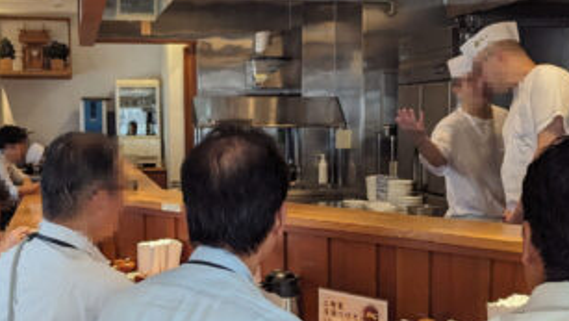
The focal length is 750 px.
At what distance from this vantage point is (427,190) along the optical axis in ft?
18.3

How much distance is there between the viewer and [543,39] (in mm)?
4932

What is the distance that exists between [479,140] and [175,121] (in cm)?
671

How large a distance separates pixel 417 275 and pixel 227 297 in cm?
119

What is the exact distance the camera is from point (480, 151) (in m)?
3.71

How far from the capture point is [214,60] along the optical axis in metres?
7.95

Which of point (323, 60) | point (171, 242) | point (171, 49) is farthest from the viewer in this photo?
point (171, 49)

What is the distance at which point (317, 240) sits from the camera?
252 centimetres

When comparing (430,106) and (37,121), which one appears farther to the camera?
(37,121)

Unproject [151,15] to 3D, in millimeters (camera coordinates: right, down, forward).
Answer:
(-903, -974, 5034)

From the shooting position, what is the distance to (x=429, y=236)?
222 centimetres

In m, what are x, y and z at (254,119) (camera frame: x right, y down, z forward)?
(-0.30, -0.40, 7.39)

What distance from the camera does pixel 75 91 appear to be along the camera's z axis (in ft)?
33.6

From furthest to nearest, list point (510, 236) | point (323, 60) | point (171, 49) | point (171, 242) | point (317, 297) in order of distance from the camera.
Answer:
1. point (171, 49)
2. point (323, 60)
3. point (171, 242)
4. point (317, 297)
5. point (510, 236)

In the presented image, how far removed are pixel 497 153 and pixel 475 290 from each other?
69.7 inches

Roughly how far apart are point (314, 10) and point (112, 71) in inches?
174

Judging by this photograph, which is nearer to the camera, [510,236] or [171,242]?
[510,236]

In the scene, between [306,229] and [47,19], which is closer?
[306,229]

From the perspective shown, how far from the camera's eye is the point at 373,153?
6.50 meters

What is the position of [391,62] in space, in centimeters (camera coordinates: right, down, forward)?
(89, -82, 631)

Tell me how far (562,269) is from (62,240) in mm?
1150

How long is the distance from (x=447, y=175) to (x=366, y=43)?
2866 millimetres

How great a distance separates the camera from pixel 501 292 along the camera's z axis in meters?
2.11
